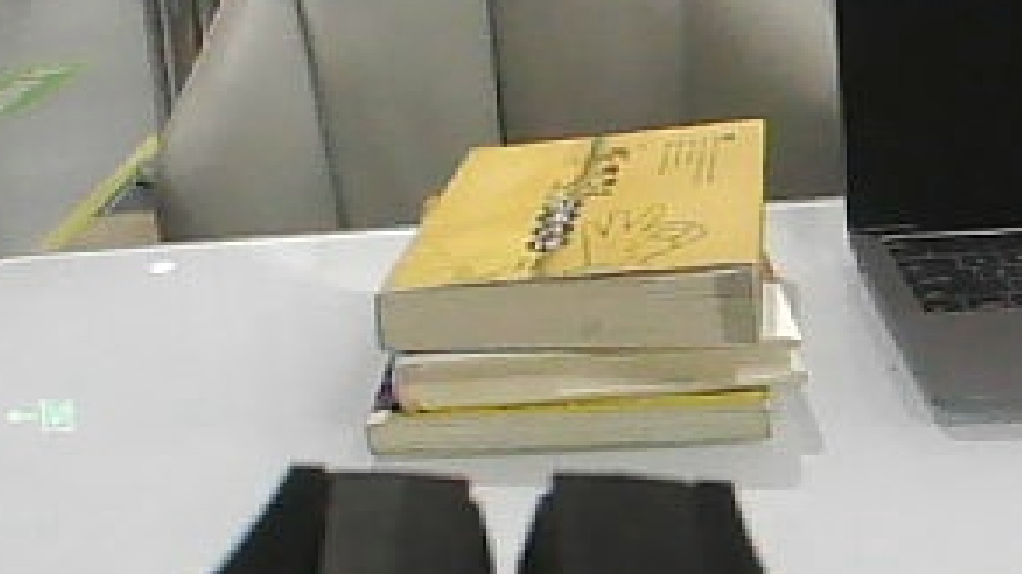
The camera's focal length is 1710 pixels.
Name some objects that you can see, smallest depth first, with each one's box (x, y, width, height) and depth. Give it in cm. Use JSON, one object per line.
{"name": "yellow book", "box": [368, 382, 406, 73], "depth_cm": 64.7}
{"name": "yellow book", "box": [378, 119, 388, 231], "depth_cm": 68.5}

